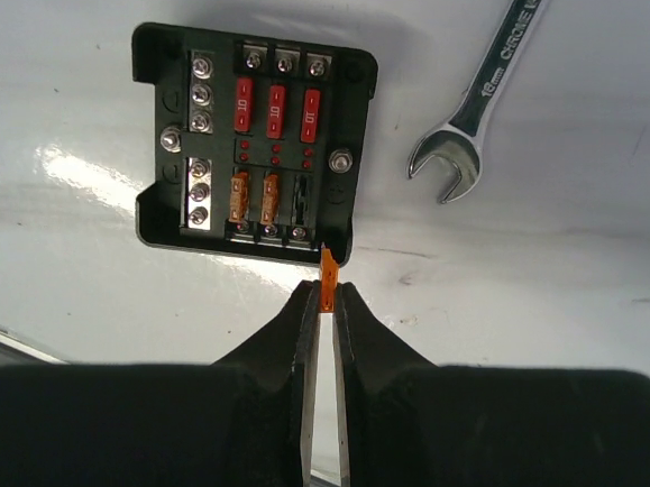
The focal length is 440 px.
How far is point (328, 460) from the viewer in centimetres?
26.2

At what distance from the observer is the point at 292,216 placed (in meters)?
0.183

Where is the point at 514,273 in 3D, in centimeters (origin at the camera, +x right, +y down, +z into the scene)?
(9.4, 1.5, 21.6)

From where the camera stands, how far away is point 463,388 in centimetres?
3.3

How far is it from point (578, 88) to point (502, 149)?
0.131 feet

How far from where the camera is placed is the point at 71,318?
23.3 cm

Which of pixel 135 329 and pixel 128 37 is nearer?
pixel 128 37

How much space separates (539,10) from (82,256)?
9.24 inches

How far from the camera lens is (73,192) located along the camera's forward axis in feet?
0.685

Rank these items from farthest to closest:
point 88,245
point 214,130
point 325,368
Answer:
1. point 88,245
2. point 214,130
3. point 325,368

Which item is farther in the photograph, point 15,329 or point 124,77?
point 15,329

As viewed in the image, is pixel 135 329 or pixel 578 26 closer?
pixel 578 26

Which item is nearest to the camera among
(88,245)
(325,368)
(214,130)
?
(325,368)

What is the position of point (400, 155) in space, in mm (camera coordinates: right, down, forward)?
(34, -40, 198)

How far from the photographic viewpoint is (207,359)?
23.9 centimetres

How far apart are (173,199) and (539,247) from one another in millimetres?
171

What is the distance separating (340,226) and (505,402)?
158 mm

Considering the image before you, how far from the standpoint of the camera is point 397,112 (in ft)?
0.627

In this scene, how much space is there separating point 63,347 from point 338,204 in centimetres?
17.2

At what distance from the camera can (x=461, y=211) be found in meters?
0.206

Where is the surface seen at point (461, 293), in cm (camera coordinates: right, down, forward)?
(6.9, 2.5, 22.0)

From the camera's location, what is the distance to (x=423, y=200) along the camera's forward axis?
20.4 centimetres
